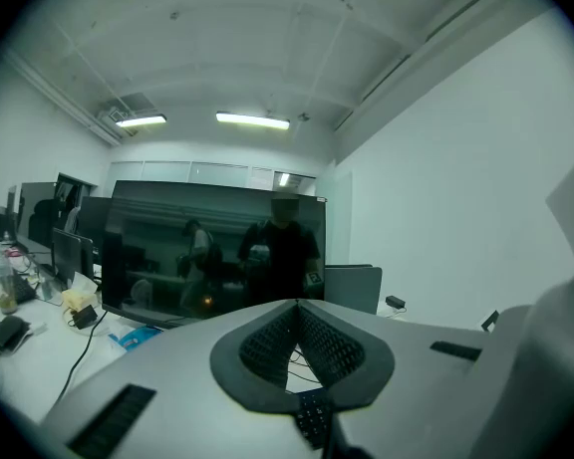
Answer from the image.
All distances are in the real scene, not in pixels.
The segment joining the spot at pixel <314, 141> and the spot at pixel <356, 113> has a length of 1.343m.
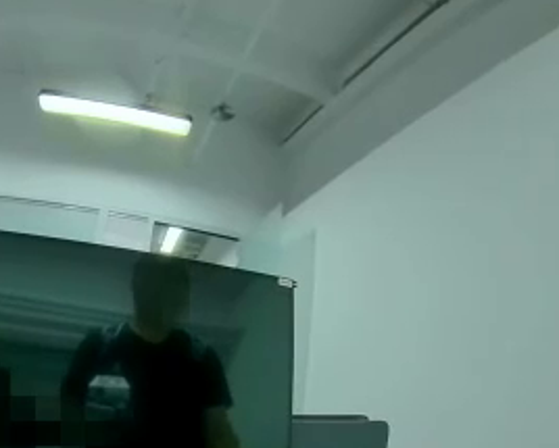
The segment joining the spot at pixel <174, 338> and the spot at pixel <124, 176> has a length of 3.771m.
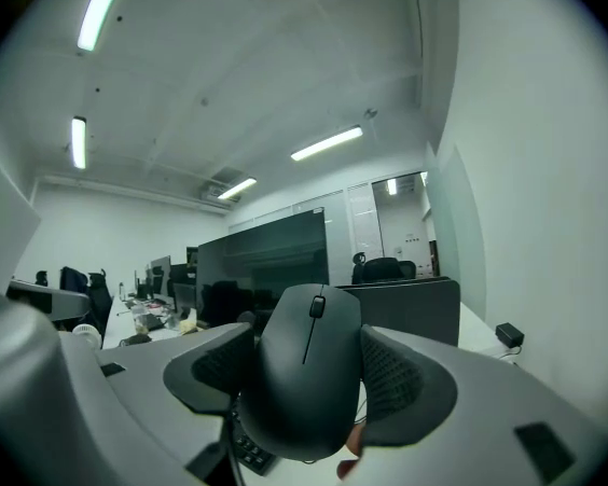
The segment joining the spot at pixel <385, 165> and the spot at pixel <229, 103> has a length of 3.391m.
